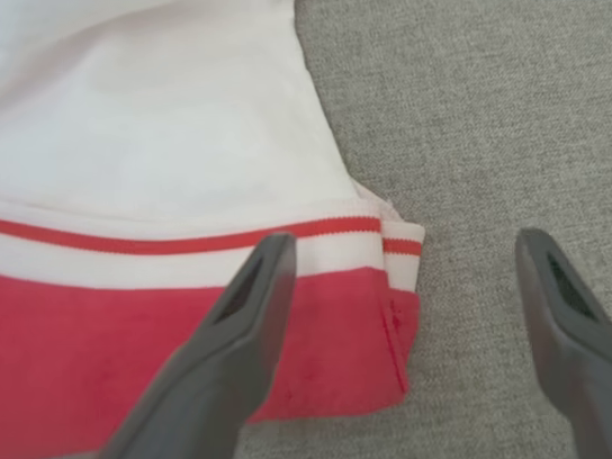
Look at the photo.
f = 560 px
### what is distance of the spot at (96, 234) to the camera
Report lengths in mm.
152 mm.

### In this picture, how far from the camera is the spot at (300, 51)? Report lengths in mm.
183 mm.

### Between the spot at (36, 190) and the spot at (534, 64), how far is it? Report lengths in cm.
14.8 cm.

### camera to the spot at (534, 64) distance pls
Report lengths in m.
0.163 m.

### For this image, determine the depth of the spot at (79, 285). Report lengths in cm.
14.7 cm.

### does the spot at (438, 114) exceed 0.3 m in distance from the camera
No.

